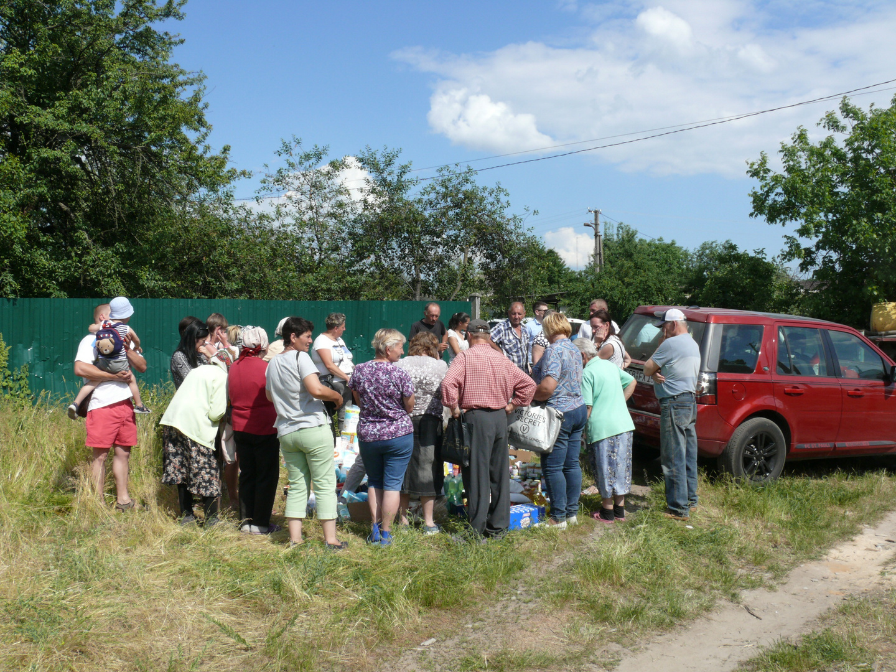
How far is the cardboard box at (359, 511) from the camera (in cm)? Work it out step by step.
Edge pixels: (348, 511), (370, 511)
Actual size ≈ 18.7 cm
Size in the image = 370 − 348 = 22 px
Focal length ≈ 670 px
Depth = focal length × actual size ÷ size in the image = 670 × 18.7 ÷ 22 = 569.5 cm
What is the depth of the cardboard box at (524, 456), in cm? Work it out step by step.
Edge pixels: (508, 452), (540, 459)
Actual size ≈ 36.4 cm
Size in the image = √((540 − 508)² + (459 − 452)²) = 33 px
Depth = focal length × actual size ÷ size in the image = 670 × 36.4 ÷ 33 = 739.0 cm
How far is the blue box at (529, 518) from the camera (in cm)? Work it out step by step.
Edge pixels: (509, 516), (545, 516)
Actual size ≈ 28.8 cm
Size in the image = 545 − 509 = 36 px
Depth = focal length × actual size ÷ size in the image = 670 × 28.8 ÷ 36 = 536.0 cm
